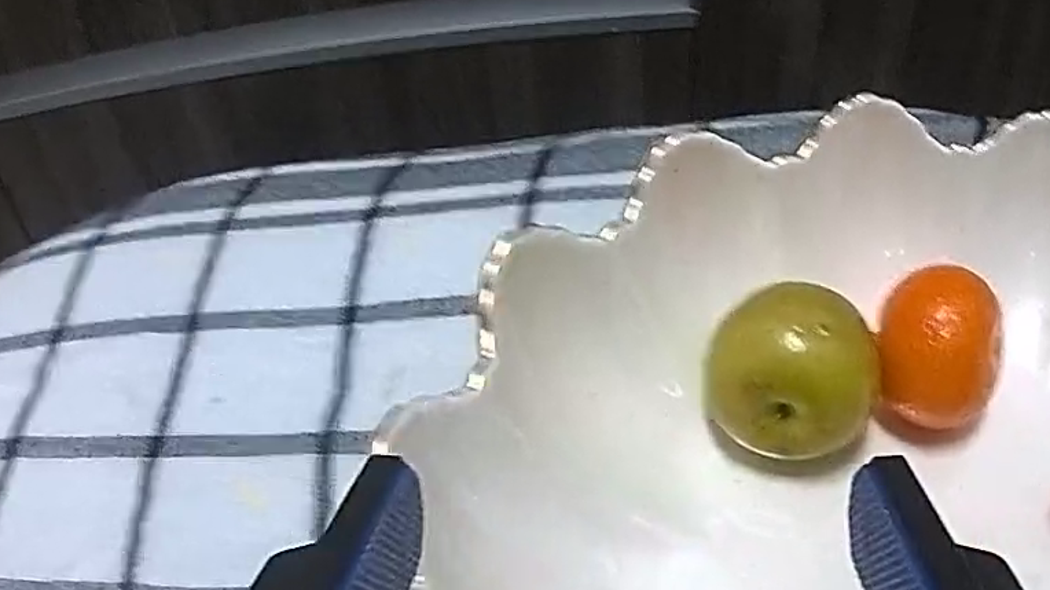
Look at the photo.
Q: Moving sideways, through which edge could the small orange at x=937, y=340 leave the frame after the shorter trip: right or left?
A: right
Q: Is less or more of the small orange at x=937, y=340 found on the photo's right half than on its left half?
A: more
